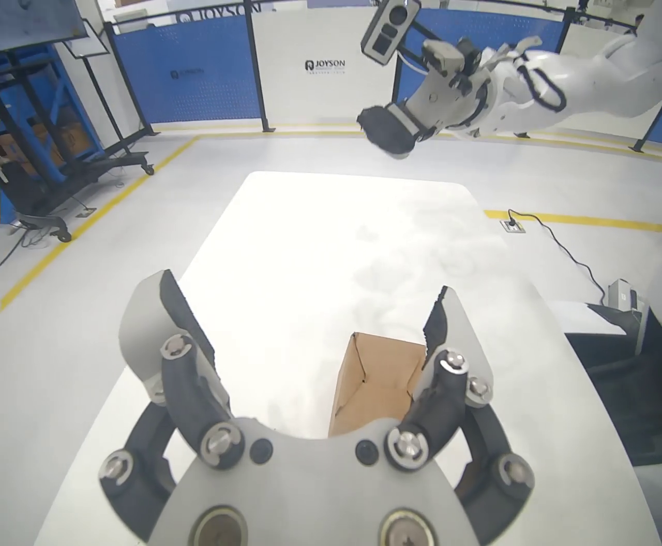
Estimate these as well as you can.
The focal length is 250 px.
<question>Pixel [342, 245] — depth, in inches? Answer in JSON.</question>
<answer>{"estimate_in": 18.6}</answer>
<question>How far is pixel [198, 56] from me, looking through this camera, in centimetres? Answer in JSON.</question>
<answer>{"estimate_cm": 242.9}</answer>
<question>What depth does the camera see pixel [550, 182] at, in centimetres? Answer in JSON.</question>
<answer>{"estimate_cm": 188.4}</answer>
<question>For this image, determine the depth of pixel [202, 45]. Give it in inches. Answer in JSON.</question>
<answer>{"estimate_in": 92.6}</answer>
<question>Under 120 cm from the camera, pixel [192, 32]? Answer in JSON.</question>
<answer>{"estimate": false}</answer>
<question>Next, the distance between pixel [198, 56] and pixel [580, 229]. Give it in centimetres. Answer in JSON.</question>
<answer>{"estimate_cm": 367.5}</answer>
